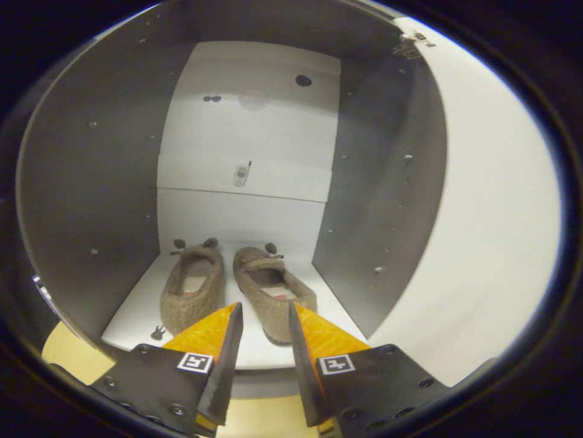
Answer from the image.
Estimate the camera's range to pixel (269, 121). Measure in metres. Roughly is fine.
About 0.34 metres.
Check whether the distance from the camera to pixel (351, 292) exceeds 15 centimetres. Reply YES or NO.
YES
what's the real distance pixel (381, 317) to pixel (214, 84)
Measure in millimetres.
approx 526 millimetres
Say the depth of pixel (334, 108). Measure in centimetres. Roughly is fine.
Pixel (334, 108) sits about 36 centimetres away.
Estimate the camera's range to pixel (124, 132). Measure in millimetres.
The depth is 164 millimetres.
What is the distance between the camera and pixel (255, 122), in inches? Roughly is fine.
Roughly 13 inches from the viewpoint.
